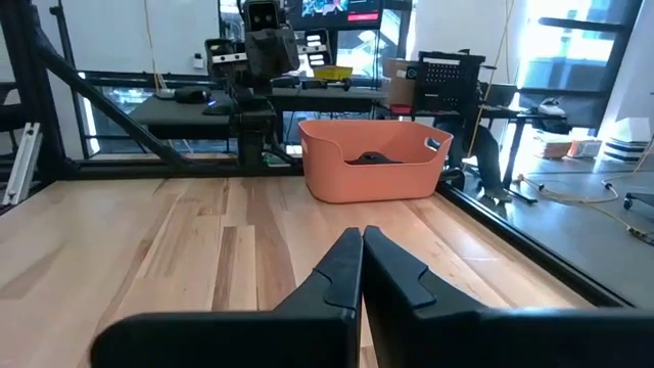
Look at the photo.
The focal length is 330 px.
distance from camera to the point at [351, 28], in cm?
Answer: Somewhere near 108.2 centimetres.
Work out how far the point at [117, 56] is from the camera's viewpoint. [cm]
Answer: I'd estimate 277.7 centimetres.
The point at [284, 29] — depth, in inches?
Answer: I'd say 18.7 inches.
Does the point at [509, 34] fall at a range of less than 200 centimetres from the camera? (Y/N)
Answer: N.
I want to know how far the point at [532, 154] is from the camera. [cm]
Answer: I'd estimate 410.0 centimetres.
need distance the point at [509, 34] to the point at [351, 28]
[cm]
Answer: Roughly 349.3 centimetres.
